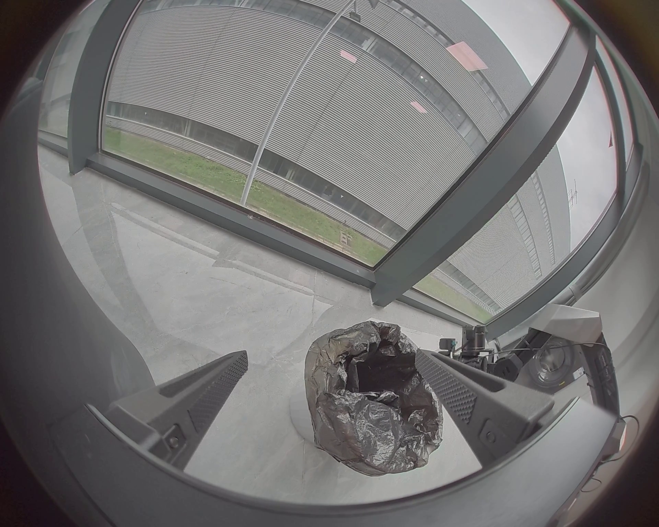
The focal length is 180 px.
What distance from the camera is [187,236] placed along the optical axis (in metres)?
0.45

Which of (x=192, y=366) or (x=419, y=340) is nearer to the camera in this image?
(x=192, y=366)

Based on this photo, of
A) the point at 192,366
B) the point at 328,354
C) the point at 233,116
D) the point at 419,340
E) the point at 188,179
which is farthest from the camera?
the point at 419,340

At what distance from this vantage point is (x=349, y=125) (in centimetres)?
40.9

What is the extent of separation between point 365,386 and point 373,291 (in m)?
0.46

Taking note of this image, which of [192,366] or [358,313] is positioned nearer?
[192,366]

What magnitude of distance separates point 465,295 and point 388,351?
100.3 centimetres

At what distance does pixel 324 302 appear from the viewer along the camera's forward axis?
0.59 metres

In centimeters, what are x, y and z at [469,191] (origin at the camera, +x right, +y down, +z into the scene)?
(45.4, -23.8, 46.1)

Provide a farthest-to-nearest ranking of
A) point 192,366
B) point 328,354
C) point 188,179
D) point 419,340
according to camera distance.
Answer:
1. point 419,340
2. point 188,179
3. point 192,366
4. point 328,354

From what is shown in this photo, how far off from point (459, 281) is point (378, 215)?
66.3 centimetres

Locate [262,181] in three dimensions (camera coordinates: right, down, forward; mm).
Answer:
(-220, -270, 526)

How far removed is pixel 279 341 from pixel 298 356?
62 millimetres

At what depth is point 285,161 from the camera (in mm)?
483

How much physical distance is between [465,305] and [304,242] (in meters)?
1.17

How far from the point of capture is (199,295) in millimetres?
376

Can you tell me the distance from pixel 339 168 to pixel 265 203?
0.28 meters

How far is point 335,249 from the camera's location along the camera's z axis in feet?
2.39

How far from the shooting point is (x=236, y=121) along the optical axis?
0.39 meters

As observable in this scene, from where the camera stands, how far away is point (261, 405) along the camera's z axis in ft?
0.98

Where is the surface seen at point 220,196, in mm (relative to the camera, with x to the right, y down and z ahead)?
(-390, -241, 551)

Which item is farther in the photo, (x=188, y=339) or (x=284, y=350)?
(x=284, y=350)

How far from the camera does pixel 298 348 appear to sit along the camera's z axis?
17.20 inches
